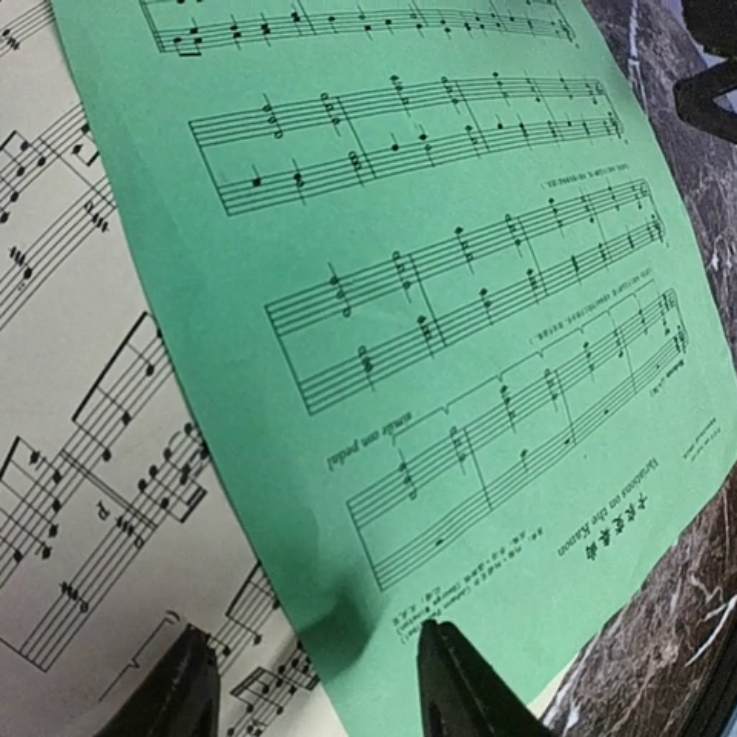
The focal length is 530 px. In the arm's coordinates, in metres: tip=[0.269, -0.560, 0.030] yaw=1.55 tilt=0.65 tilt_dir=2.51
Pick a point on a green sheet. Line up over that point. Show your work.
Green sheet: at (404, 215)
Where the gripper would land: (298, 629)
Gap right in the picture ≈ 0.028 m
Gap up in the picture ≈ 0.093 m
Picture right, in the arm's axes = (cos(yaw), sin(yaw)) = (cos(1.55), sin(1.55)) = (0.021, 1.000)
Picture up, in the arm's axes = (-sin(yaw), cos(yaw)) = (-1.000, 0.021)
Move = gap right · picture right + gap up · picture up = 0.028 · (0.021, 1.000) + 0.093 · (-1.000, 0.021) = (-0.092, 0.030) m
Target = tip + move = (0.269, -0.560) + (-0.092, 0.030) = (0.177, -0.530) m
Length of the move = √((-0.092)² + 0.030²) = 0.097 m
Already lined up (within 0.02 m)? 0.097 ≥ 0.02, so no
